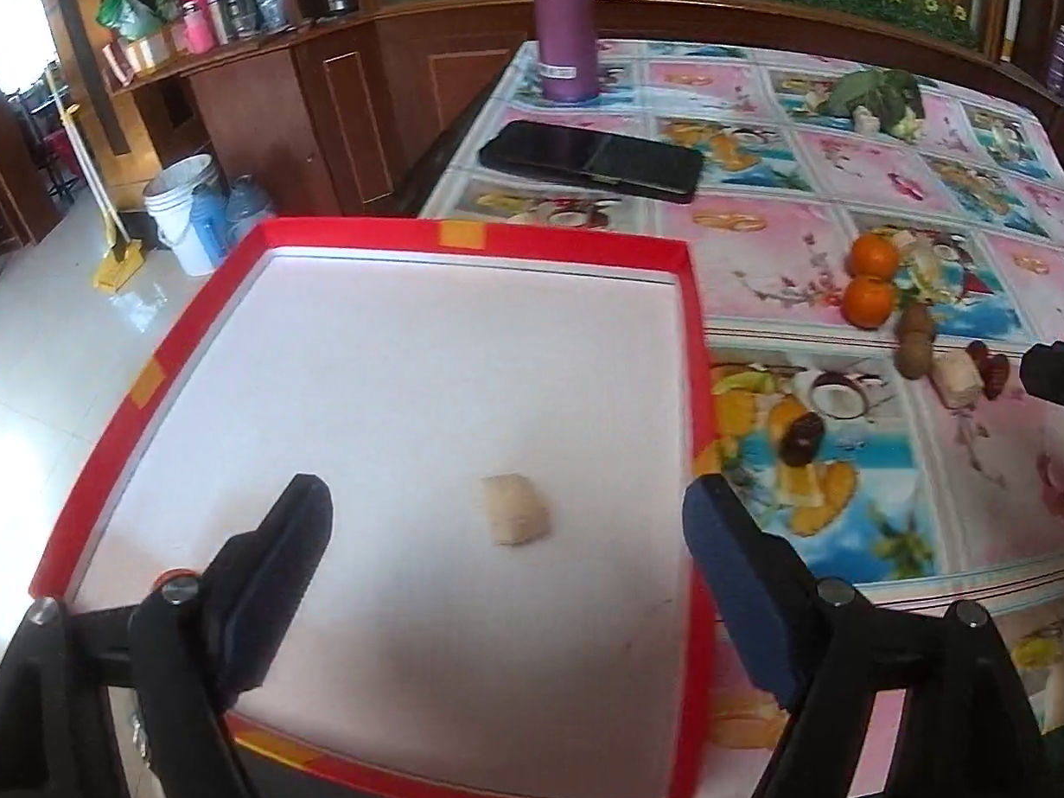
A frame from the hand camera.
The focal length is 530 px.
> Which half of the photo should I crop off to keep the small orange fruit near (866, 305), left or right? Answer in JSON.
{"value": "left"}
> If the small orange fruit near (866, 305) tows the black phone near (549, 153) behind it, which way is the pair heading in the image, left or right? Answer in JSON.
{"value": "right"}
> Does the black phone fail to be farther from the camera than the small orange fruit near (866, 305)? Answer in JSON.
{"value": "no"}
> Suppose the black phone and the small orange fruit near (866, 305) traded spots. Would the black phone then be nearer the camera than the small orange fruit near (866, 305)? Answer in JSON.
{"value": "yes"}
